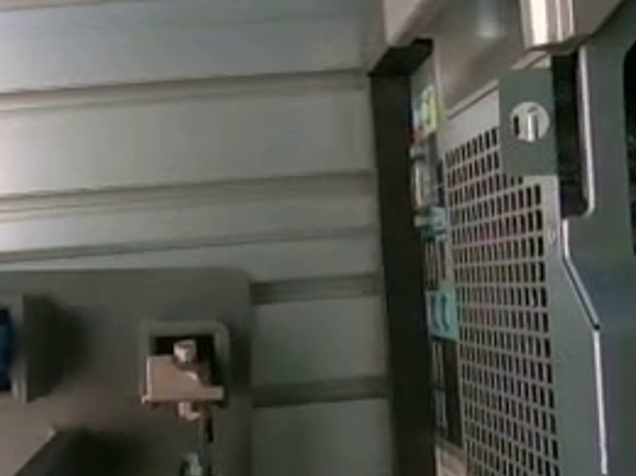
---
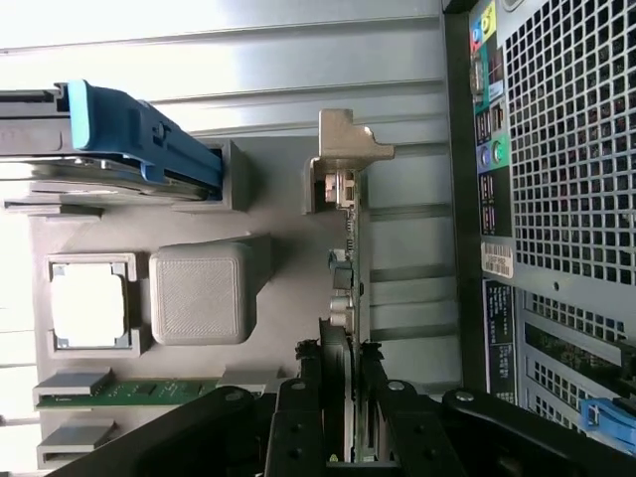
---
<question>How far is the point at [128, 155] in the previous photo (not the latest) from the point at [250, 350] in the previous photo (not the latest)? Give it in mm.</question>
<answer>88 mm</answer>
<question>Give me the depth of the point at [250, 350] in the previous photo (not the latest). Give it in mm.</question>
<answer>364 mm</answer>
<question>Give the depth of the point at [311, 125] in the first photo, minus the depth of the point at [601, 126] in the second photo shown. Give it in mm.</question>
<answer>241 mm</answer>
